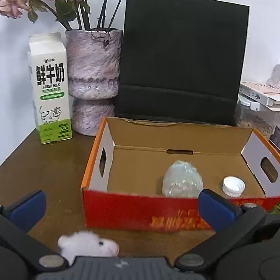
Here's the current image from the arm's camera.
The milk carton at [51, 89] has a width of 7.4 cm.
